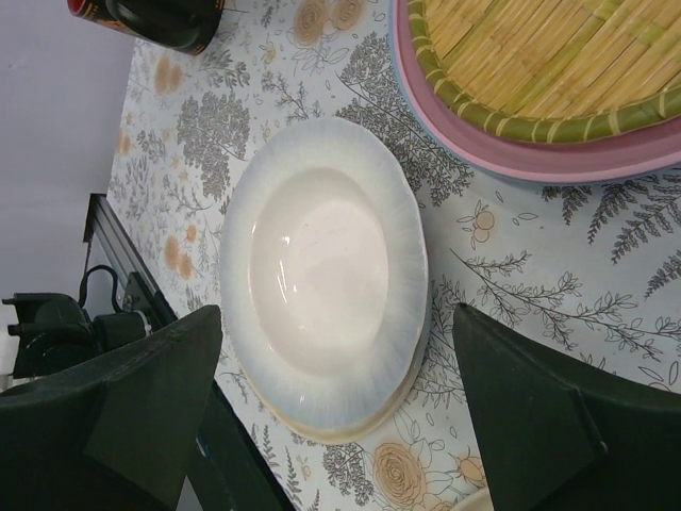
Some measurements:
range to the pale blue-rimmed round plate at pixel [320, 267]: 28 cm
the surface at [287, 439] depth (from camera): 34 cm
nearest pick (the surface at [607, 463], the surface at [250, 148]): The surface at [607, 463]
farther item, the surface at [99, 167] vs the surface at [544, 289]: The surface at [99, 167]
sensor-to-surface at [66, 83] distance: 57 cm
